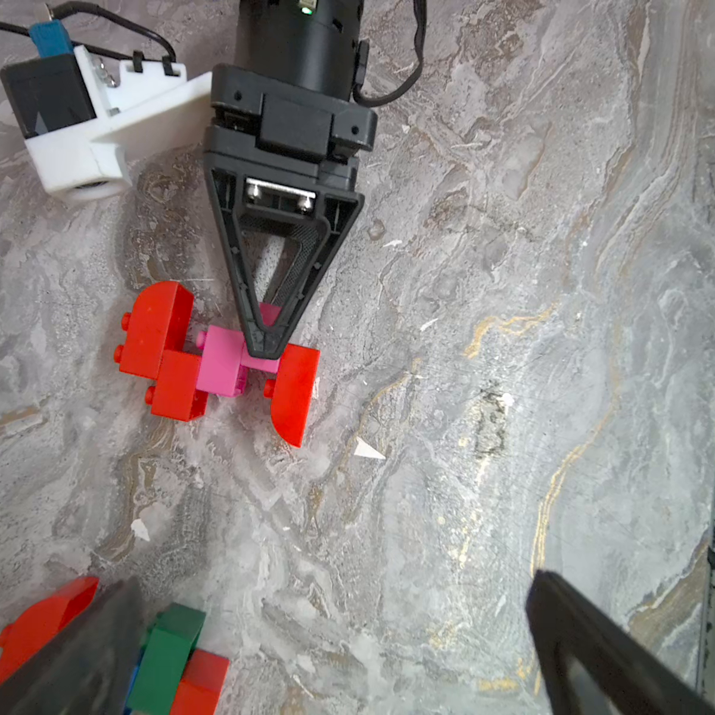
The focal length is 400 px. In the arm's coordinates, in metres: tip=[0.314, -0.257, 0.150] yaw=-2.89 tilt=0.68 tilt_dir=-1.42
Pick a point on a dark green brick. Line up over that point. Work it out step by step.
Dark green brick: pixel (171, 649)
Spot straight below the gripper: (317, 513)
Offset right in the picture ≈ -0.066 m
Offset up in the picture ≈ -0.049 m
Picture right, in the arm's axes = (cos(yaw), sin(yaw)) = (cos(-2.89), sin(-2.89)) = (-0.969, -0.249)
Picture up, in the arm's axes = (-sin(yaw), cos(yaw)) = (0.249, -0.969)
Move = offset right × picture right + offset up × picture up = -0.066 × (-0.969, -0.249) + (-0.049) × (0.249, -0.969) = (0.052, 0.064) m
New position = tip + move = (0.314, -0.257) + (0.052, 0.064) = (0.366, -0.193) m
Length of the move = √(0.052² + 0.064²) = 0.082 m
Already lined up (within 0.02 m)? 0.082 ≥ 0.02, so no
